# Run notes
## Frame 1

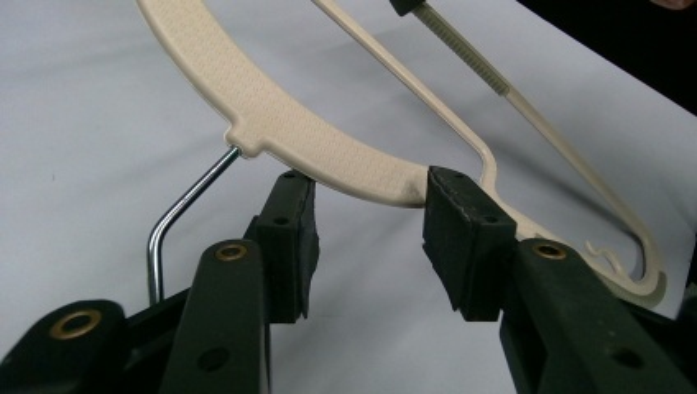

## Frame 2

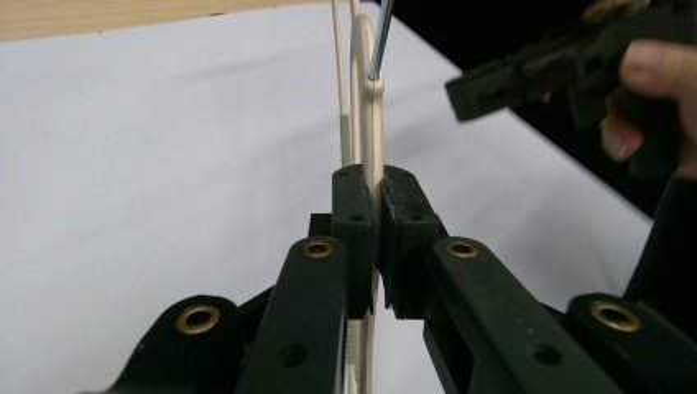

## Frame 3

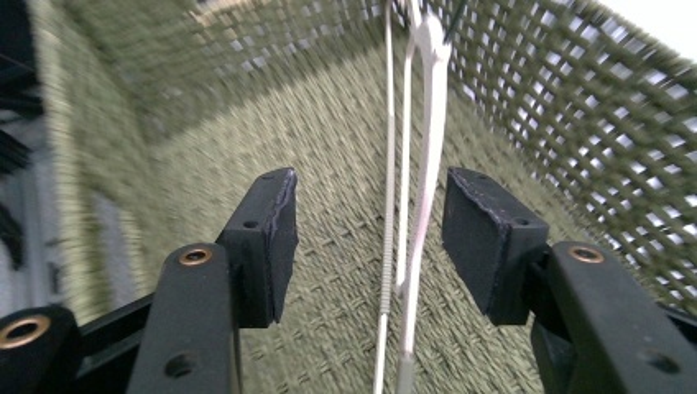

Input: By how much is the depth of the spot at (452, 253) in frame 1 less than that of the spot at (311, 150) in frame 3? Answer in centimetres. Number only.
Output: 19.7
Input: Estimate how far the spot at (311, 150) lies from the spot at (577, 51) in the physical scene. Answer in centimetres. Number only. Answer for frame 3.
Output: 18.2
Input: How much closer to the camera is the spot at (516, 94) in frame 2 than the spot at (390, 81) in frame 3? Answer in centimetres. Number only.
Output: 9.1
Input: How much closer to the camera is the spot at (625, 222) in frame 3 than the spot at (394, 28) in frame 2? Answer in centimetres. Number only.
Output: 33.7
